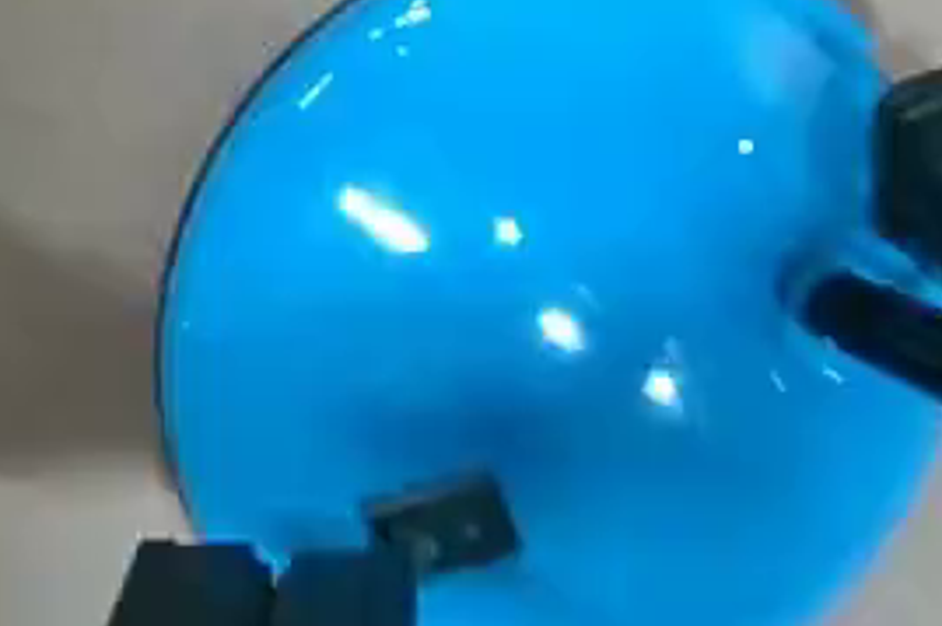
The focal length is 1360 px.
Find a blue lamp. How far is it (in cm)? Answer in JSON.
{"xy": [506, 232], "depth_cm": 21.5}
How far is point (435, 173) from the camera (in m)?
0.210
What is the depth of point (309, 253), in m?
0.208
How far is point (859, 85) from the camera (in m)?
0.217
